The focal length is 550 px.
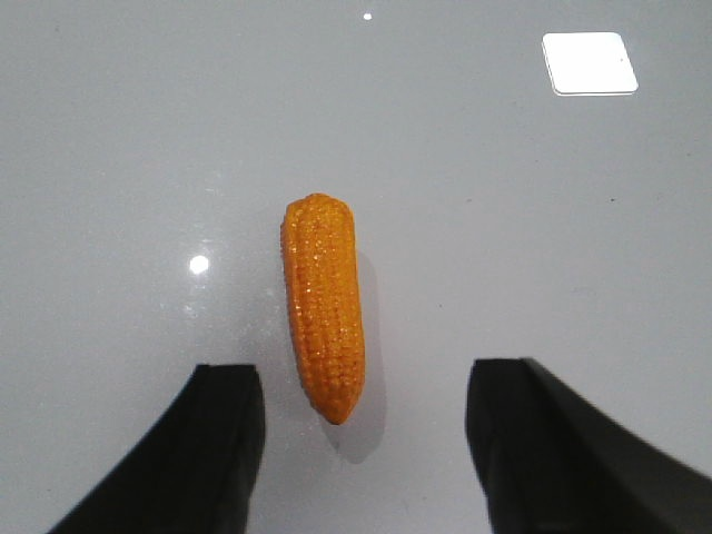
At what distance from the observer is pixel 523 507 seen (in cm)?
8.0

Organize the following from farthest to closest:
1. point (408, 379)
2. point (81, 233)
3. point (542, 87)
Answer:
1. point (542, 87)
2. point (81, 233)
3. point (408, 379)

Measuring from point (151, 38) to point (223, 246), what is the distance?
8.55 inches

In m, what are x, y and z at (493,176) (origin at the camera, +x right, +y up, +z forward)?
(0.101, 0.056, 0.393)

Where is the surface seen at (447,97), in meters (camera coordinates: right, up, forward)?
(0.075, 0.123, 0.430)

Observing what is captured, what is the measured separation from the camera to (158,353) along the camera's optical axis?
0.327 m

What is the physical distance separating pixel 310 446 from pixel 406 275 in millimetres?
120

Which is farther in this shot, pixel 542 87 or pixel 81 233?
pixel 542 87

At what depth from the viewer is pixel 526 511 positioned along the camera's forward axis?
79mm

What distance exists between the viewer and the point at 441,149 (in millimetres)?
405

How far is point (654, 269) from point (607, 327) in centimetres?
5.6

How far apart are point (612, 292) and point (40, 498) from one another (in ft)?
1.141

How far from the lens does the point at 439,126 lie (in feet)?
1.364

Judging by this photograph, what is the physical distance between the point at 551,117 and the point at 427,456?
27.0 cm

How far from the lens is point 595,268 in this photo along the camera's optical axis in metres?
0.356

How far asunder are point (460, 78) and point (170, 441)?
0.408 m

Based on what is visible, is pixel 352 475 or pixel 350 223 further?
pixel 350 223

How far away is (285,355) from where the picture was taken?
327 millimetres

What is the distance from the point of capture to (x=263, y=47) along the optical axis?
0.457m

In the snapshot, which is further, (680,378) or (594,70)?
(594,70)

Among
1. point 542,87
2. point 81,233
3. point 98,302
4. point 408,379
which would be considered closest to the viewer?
point 408,379

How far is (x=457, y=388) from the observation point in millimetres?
317

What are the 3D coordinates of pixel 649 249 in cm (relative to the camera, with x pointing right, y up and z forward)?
(19.5, 0.3, 36.3)
